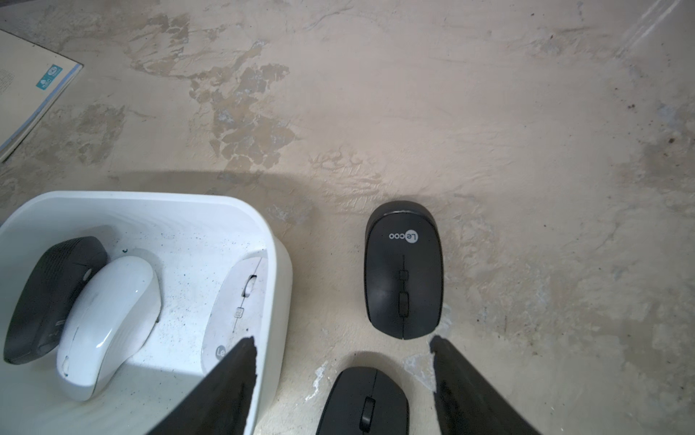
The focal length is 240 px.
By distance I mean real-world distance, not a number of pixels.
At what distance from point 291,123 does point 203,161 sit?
107 mm

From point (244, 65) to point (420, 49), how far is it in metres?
0.21

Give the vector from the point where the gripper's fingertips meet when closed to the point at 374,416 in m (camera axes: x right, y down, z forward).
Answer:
(0.020, 0.074, 0.066)

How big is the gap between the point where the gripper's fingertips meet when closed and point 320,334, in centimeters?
11.6

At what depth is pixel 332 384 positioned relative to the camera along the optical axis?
0.626ft

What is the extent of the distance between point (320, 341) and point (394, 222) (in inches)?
4.29

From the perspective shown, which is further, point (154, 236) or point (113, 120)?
point (113, 120)

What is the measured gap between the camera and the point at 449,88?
0.25 m

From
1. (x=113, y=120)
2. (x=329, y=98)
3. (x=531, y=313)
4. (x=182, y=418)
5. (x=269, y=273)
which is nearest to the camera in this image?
(x=182, y=418)

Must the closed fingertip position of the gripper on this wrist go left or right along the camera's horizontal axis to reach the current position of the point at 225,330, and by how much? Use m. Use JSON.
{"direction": "left", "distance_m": 0.089}

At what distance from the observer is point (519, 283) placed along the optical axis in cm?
19.0

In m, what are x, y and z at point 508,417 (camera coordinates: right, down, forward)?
(0.041, 0.046, 0.060)

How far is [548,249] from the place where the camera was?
0.19 metres

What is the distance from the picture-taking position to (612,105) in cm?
21.9

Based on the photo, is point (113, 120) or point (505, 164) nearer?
point (505, 164)

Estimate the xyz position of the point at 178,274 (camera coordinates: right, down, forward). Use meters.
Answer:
(-0.160, 0.054, 0.236)

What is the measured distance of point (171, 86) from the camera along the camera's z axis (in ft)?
1.05

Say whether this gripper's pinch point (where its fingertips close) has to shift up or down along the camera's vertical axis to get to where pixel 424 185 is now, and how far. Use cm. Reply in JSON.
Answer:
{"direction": "up", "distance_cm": 7.6}

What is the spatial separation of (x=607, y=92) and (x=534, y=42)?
0.267ft

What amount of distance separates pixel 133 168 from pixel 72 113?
0.501 feet

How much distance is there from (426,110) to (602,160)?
152mm

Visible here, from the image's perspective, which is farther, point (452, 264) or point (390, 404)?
point (452, 264)

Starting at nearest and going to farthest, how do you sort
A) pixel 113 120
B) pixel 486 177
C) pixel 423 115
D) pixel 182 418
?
pixel 182 418, pixel 486 177, pixel 423 115, pixel 113 120

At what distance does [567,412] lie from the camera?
0.16 m

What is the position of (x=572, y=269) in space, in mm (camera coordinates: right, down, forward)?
(176, 39, 187)

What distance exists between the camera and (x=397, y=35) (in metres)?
0.28

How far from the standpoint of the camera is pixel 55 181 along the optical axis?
0.30 metres
